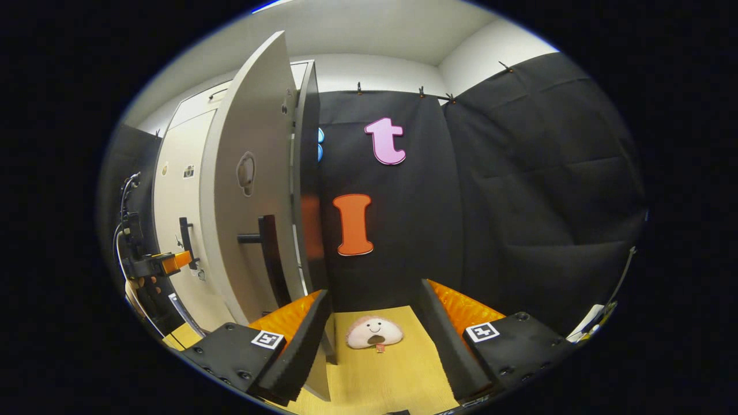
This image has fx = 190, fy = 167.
### For this image, determine the depth of the round plush toy located at [374, 332]. Measure in inches. No need to be exact.
14

### Work out how far the spot at [464, 325] is from the camera's viewpoint. Measure in inches. No need to be exact.
3

### Give me the depth of the spot at [381, 297]. Measure in inches. No need to be exact.
19

### Is the spot at [321, 205] out past 9 inches from the camera?
Yep

### What's the spatial distance between the round plush toy located at [374, 332] and the spot at [437, 138], in inches? No need to be exact.
26

### Judging by depth only, is the spot at [437, 138] nearer to the viewer than the spot at [474, 314]?
Nope

